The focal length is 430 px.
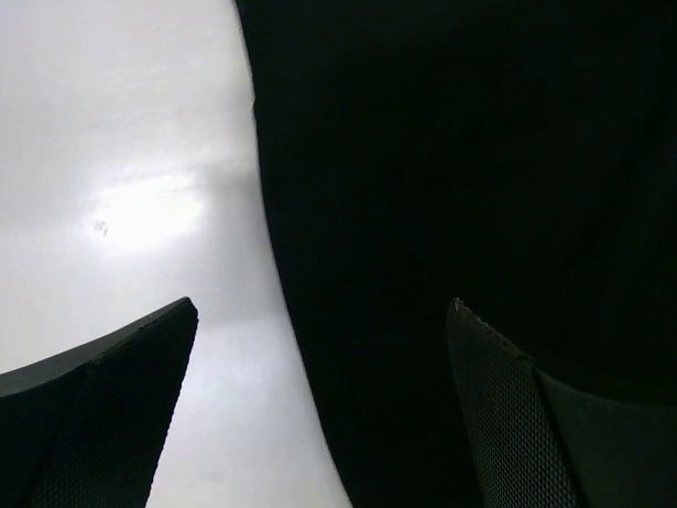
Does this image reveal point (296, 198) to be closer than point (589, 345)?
Yes

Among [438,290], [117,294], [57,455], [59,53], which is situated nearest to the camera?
[57,455]

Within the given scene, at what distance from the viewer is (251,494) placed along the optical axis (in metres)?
0.279

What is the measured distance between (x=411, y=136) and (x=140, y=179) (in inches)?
5.89

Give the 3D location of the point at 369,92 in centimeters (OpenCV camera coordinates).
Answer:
(1.7, -8.8, 23.5)

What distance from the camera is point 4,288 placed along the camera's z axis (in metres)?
0.231

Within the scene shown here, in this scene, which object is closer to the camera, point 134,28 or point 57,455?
point 57,455

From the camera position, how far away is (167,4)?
0.701 ft

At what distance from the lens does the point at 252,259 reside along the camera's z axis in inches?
9.73

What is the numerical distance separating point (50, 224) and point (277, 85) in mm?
142

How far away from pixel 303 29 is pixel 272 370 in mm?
193

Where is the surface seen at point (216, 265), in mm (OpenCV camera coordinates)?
(-69, 6, 245)

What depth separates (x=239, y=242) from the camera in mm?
244

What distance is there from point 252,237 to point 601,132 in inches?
8.49

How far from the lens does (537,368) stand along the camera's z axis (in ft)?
0.284

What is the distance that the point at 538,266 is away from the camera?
271mm

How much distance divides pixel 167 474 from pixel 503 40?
0.326 metres

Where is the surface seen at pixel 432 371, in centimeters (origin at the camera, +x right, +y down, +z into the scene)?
(6.0, 7.5, 27.7)

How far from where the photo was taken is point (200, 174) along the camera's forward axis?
233 millimetres

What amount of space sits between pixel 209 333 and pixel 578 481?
21.7 cm

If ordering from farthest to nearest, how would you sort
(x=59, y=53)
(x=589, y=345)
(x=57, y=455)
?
(x=589, y=345) > (x=59, y=53) > (x=57, y=455)

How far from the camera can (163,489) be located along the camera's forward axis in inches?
10.62

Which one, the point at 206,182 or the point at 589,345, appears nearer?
the point at 206,182
